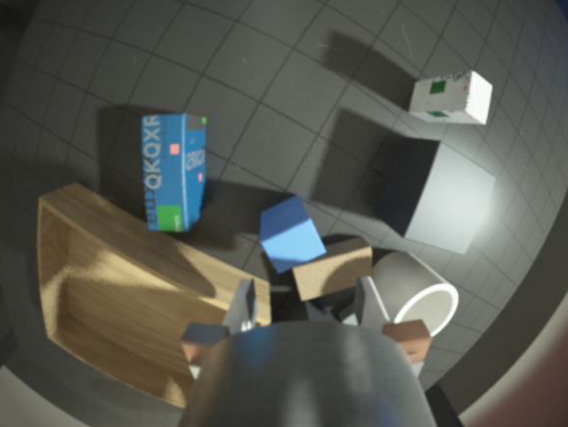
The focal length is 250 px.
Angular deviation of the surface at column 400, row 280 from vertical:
3 deg
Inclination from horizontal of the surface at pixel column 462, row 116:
90 deg
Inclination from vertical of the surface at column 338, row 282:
90 deg
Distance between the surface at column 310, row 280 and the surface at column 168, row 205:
11.3 cm
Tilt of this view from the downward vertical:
19 deg
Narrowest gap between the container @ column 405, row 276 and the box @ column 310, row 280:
0.6 cm
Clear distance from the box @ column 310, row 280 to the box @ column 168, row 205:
7.4 cm
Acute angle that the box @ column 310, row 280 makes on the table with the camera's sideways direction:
14 deg
